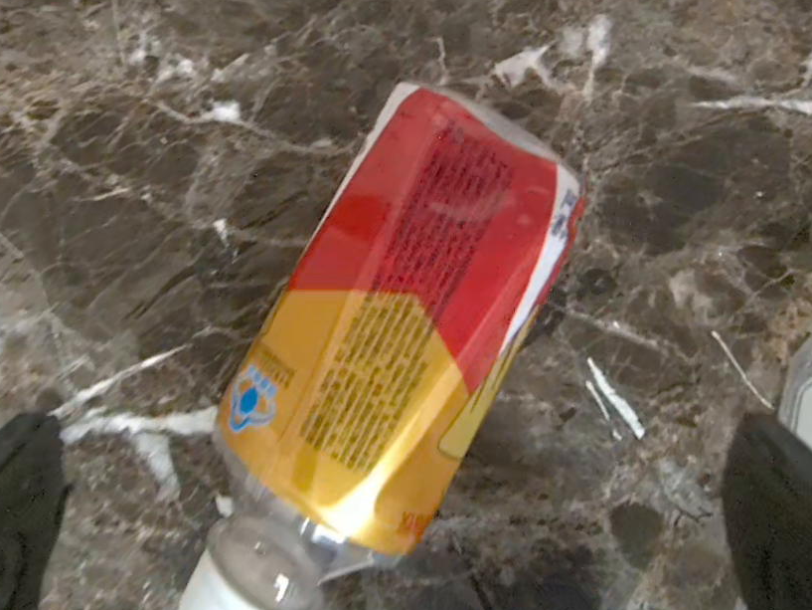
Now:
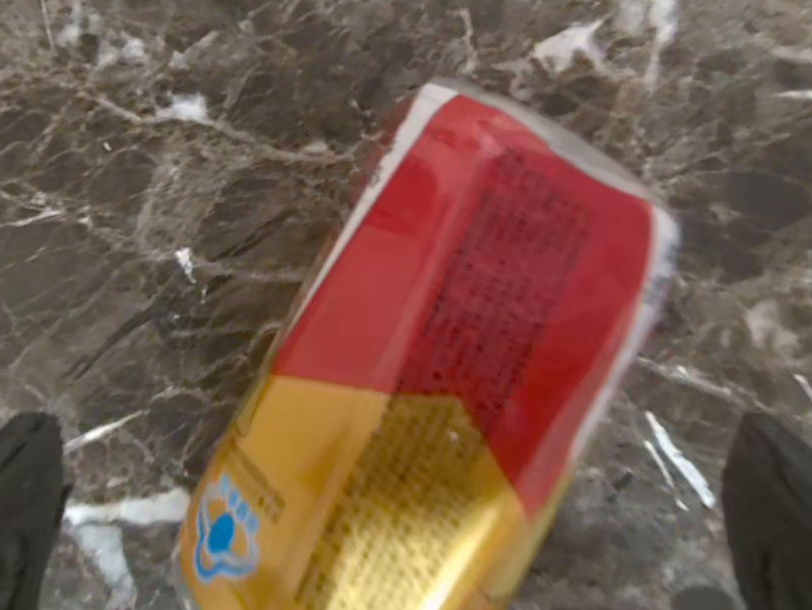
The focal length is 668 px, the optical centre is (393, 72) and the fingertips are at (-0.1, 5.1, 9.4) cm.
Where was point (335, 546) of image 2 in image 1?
[328, 397]
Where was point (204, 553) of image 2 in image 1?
[236, 415]
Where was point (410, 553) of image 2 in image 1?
[381, 403]
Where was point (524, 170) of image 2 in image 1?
[464, 138]
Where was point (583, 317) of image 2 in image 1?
[507, 241]
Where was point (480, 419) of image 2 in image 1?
[432, 311]
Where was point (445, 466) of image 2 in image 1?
[406, 343]
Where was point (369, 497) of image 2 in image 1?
[352, 363]
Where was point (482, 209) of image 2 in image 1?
[433, 166]
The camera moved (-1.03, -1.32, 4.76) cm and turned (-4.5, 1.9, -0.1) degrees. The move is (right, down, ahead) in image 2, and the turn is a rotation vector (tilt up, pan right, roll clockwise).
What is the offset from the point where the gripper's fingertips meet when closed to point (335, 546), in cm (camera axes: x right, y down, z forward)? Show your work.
Match in image 1: (328, 397)
Lens distortion: small
Without the rotation = (328, 397) rotated by (4.5, -1.9, 0.1) degrees = (308, 335)
Shift in y = 335 - 546 = -211 px
Pixels from centre = 335 - 72 = 263 px
Depth = (focal length * move down - pixels from centre * move ahead) / shift = (668 * (-1.32) - 263 * 4.76) / (-211) = (-881.76 - 1251.88) / (-211) = -2133.64 / (-211) = 10.1 cm
Right of the camera ~ -0.9 cm
Down from the camera ~ 6.7 cm
From the fingertips = (right, down, depth) - fingertips = (-0.9, 6.7, 10.1) - (-0.1, 5.1, 9.4) = (-0.8, 1.6, 0.7) cm
Would closing now pinch that exact spot? maybe
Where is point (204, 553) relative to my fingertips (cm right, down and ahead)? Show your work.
Match in image 1: (236, 415)
Lens distortion: small
Without the rotation = (236, 415) rotated by (4.5, -1.9, 0.1) degrees = (218, 353)
Shift in y = 353 - 553 = -200 px
Pixels from centre = 353 - 72 = 281 px
Depth = (focal length * move down - pixels from centre * move ahead) / shift = (668 * (-1.32) - 281 * 4.76) / (-200) = (-881.76 - 1337.56) / (-200) = -2219.32 / (-200) = 11.1 cm
Right of the camera ~ -3.1 cm
Down from the camera ~ 7.5 cm
From the fingertips = (right, down, depth) - fingertips = (-3.1, 7.5, 11.1) - (-0.1, 5.1, 9.4) = (-3.0, 2.4, 1.7) cm
Would closing now pinch that exact spot? no
